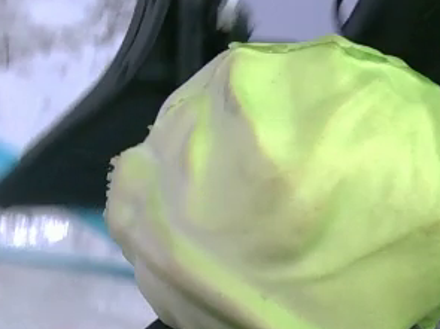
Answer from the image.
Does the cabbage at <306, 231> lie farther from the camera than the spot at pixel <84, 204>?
no
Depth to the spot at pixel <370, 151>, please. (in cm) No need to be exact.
The spot at pixel <370, 151> sits about 10 centimetres away.
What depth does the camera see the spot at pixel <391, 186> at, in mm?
It's about 101 millimetres away.
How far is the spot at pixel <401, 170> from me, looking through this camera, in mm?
102 millimetres.
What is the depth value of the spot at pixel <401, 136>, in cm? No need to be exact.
Roughly 10 centimetres.
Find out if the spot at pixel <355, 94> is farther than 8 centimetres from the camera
yes
